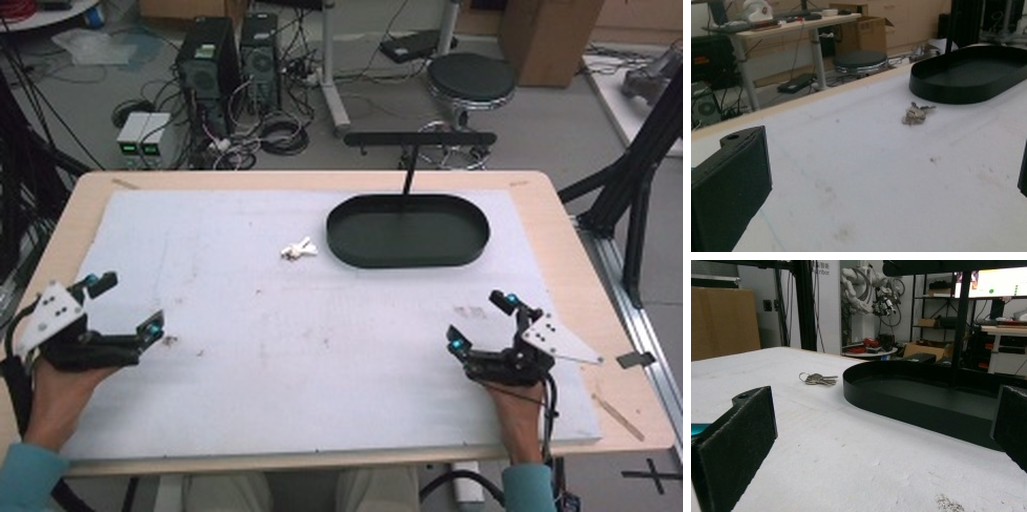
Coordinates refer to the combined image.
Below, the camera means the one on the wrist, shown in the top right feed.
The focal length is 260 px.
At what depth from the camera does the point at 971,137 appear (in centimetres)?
31.4

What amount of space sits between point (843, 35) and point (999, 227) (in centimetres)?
231.5

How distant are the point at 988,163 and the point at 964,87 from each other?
149 millimetres

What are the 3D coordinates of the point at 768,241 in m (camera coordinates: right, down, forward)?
(-0.071, 0.092, 0.210)

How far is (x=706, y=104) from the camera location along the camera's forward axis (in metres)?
1.50

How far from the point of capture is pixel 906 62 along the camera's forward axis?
274.0cm

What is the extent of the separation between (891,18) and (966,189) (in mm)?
2963

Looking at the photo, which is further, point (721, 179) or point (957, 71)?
point (957, 71)

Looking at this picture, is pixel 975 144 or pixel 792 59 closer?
pixel 975 144

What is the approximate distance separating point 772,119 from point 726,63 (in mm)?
2409

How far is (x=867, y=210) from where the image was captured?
229 mm

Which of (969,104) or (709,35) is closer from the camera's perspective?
(969,104)

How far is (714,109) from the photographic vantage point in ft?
5.06

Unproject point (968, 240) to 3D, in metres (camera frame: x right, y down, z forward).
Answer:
(0.083, 0.086, 0.194)

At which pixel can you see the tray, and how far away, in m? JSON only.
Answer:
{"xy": [973, 71], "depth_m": 0.523}

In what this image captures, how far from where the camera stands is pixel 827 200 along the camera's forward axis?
0.801ft

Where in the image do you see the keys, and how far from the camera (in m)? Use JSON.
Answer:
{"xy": [915, 112], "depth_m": 0.374}

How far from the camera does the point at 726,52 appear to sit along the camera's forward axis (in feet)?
7.96

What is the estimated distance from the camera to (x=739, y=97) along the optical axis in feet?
7.73
